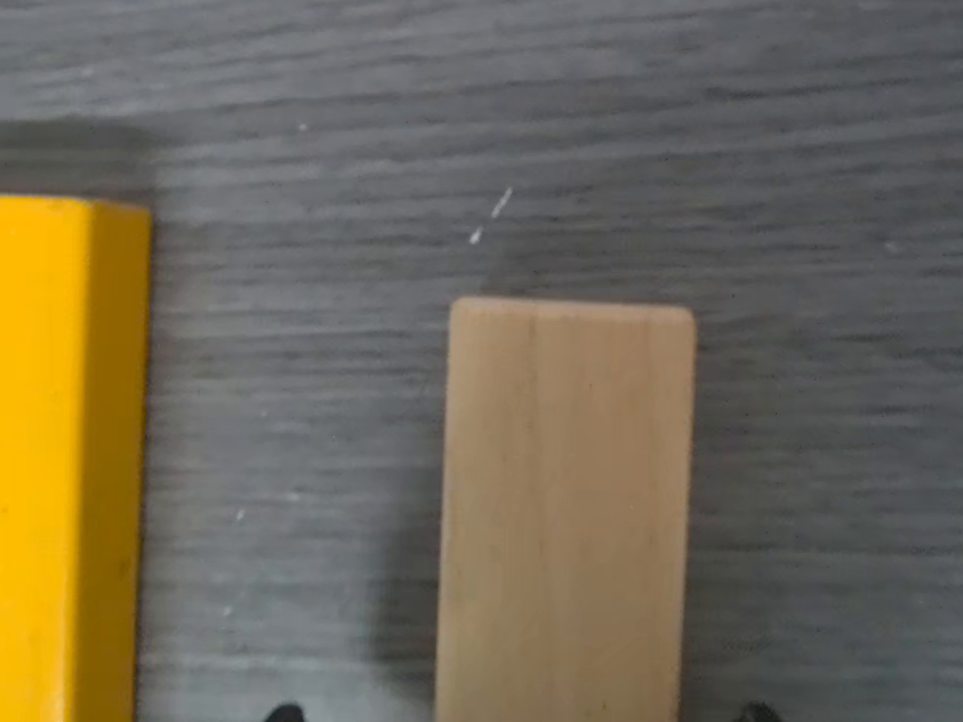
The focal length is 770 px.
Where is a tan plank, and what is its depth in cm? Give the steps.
Location: (559, 623)
Opposite edges: (437, 639), (680, 649)
Span in pixels = √((680 − 437)² + (649 − 639)²) = 243 px
Physical span ≈ 2.9 cm
Distance from the camera = focal length × physical span / span in pixels = 770 × 2.9 / 243 = 9.2 cm
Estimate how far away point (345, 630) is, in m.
0.110
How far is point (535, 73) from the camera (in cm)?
10.5
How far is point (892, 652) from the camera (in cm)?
9.8
